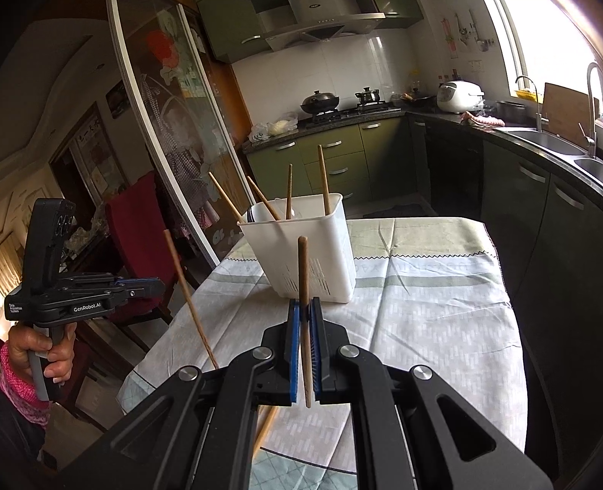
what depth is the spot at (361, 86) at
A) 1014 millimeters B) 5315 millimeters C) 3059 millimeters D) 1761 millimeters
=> D
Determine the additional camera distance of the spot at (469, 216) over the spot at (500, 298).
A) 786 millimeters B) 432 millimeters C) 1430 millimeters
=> A
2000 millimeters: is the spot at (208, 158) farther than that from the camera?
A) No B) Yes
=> A
